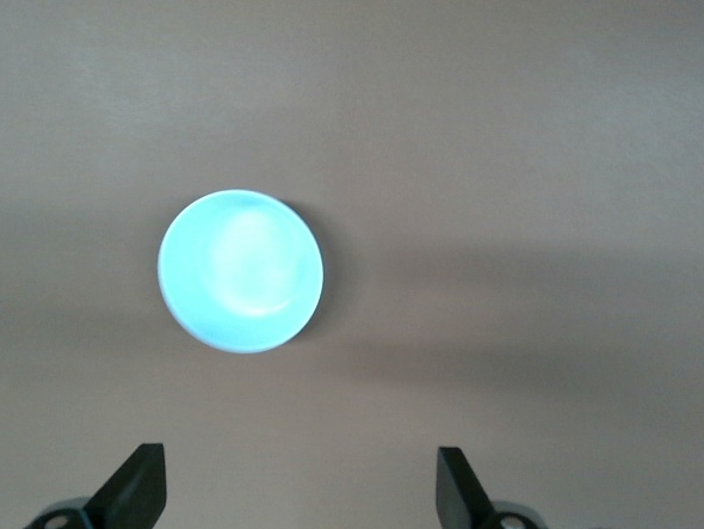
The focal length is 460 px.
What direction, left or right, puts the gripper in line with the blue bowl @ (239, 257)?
left
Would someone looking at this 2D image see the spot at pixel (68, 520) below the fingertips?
yes
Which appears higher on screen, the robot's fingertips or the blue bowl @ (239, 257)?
the blue bowl @ (239, 257)
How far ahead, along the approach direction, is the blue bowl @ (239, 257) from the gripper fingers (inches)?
8.3 inches
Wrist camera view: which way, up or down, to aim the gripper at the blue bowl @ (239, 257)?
up
